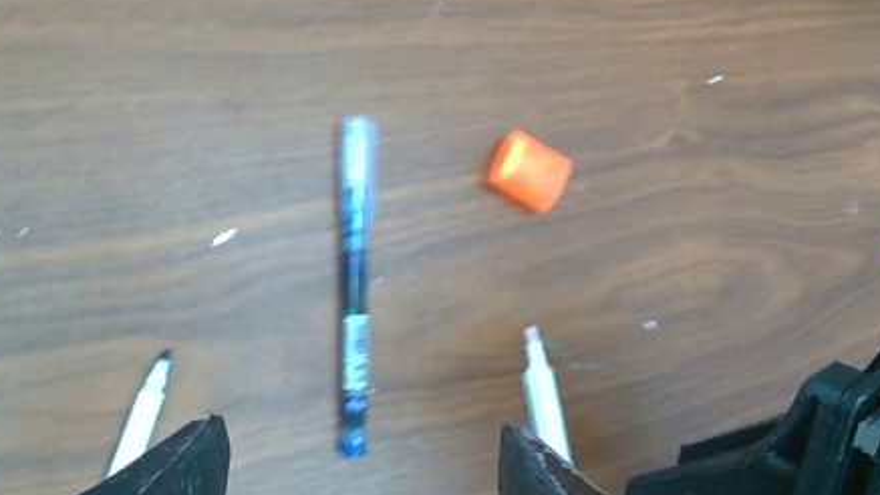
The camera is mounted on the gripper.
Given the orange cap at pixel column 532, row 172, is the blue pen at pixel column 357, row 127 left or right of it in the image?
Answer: Left
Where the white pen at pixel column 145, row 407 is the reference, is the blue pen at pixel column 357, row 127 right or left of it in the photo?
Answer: Right
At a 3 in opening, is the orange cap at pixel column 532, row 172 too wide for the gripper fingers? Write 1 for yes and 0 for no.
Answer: 0
